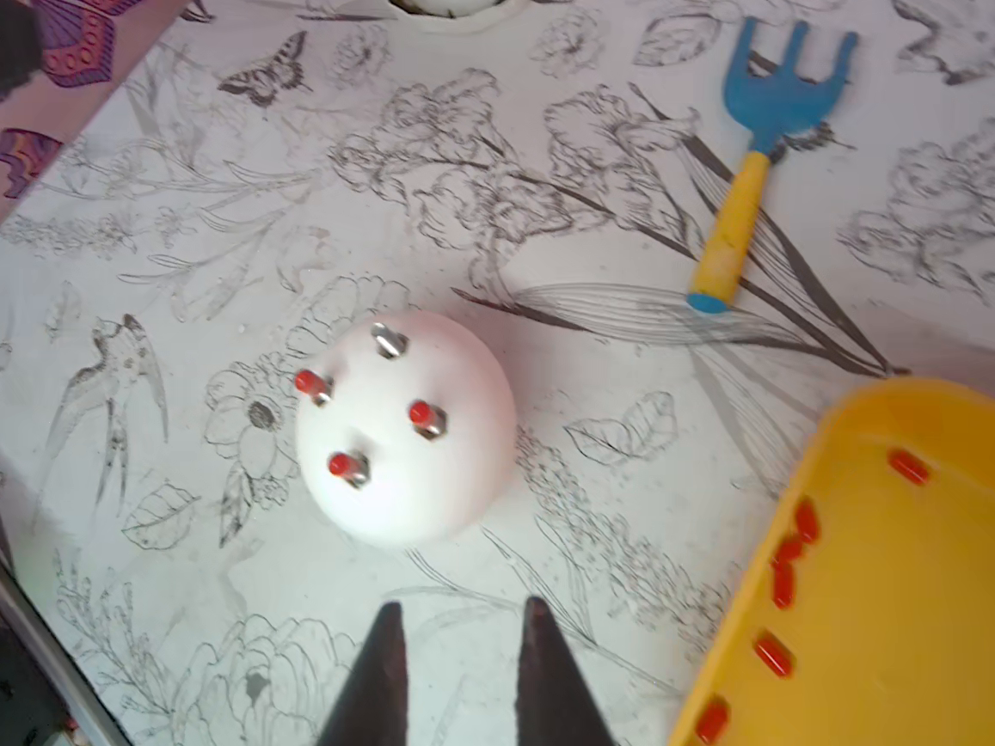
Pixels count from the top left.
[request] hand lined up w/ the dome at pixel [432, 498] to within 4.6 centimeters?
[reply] No
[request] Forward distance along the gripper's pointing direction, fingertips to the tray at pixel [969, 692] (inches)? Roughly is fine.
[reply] Close to 4 inches.
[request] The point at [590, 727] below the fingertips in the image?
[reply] Yes.
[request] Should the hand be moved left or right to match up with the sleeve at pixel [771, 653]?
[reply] I'd say right.
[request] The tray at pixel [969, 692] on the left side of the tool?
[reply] No
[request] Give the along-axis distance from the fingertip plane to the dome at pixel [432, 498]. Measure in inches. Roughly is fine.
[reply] Something like 5 inches.
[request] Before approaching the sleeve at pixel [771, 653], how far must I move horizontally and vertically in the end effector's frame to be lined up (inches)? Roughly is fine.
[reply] Shift 6 inches right and 8 inches down.
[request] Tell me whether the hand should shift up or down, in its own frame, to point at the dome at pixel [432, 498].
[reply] You'd move down.
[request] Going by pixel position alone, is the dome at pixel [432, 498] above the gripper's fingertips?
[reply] Yes.
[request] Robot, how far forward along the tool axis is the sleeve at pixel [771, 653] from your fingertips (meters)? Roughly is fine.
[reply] 0.13 meters forward.
